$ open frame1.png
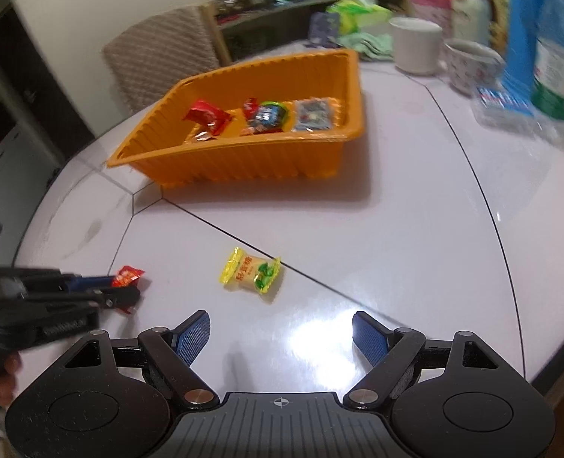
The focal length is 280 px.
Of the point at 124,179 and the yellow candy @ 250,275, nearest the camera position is the yellow candy @ 250,275.
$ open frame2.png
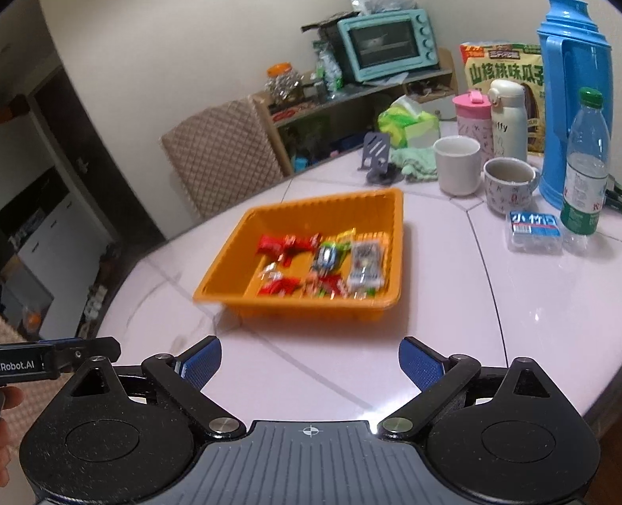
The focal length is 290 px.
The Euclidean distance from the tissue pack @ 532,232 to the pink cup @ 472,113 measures 0.259m.
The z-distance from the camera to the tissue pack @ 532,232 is 0.318m.
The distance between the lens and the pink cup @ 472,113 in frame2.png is 0.442m.
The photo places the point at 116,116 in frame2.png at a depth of 1.111m.
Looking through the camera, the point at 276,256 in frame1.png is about 0.229m away.
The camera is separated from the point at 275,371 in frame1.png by 0.173m.
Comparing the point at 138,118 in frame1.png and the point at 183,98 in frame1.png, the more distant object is the point at 138,118 in frame1.png.
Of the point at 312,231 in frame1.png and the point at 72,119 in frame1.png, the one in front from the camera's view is the point at 312,231 in frame1.png.
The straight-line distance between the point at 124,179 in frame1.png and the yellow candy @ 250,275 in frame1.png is 0.295m.
